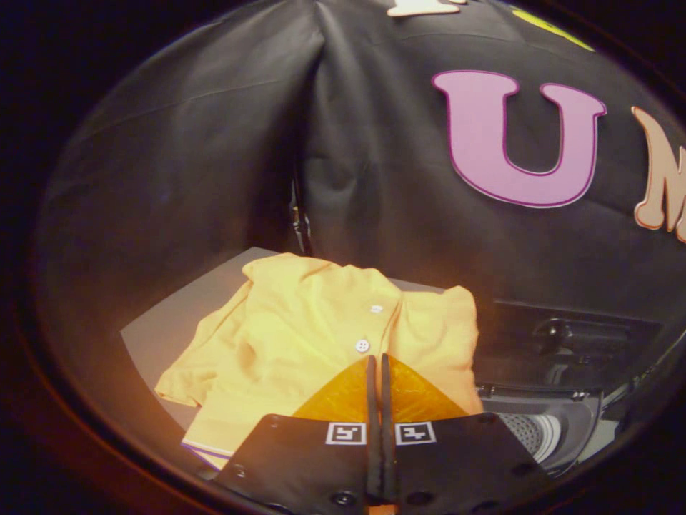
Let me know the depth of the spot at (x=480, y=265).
433 mm
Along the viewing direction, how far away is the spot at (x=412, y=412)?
73 mm
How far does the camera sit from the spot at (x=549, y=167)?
252 mm
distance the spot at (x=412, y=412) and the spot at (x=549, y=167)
444 mm
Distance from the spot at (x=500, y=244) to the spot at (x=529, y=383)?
321 mm
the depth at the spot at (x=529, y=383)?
258 mm
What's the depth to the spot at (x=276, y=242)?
502 mm
